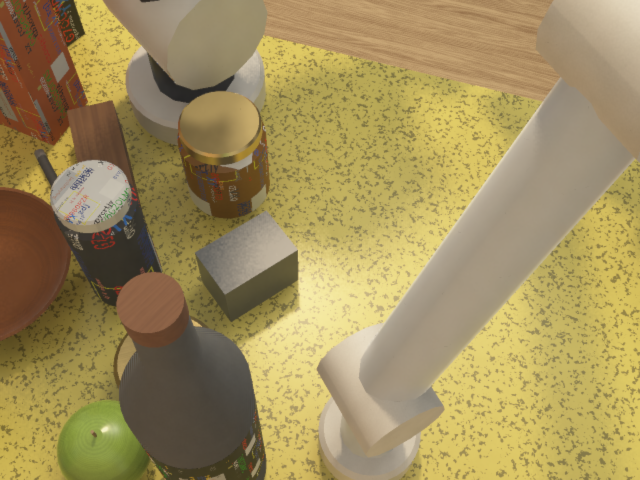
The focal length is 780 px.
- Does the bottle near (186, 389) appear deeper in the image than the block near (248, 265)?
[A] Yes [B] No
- B
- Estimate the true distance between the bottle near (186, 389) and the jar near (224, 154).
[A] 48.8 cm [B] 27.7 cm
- B
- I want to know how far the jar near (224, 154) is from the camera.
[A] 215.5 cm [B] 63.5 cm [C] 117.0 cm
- B
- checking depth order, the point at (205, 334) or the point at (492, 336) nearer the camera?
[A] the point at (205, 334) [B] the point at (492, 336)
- A
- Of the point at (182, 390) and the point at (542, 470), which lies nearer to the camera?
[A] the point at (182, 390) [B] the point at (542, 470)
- A
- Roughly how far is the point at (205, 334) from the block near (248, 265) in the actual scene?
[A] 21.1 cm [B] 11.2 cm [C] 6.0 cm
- A
